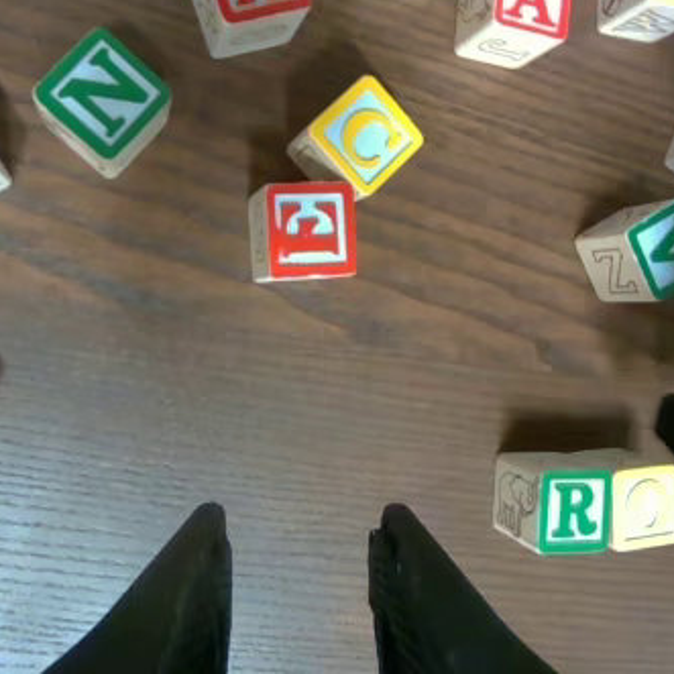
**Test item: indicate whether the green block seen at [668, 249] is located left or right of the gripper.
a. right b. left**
a.

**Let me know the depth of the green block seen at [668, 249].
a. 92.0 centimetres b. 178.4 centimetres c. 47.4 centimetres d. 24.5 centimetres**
d.

